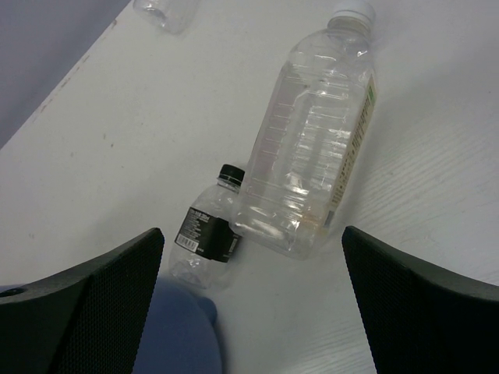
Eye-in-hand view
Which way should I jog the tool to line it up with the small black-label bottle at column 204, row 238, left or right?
Left.
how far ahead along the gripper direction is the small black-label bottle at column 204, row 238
~8.1 centimetres.
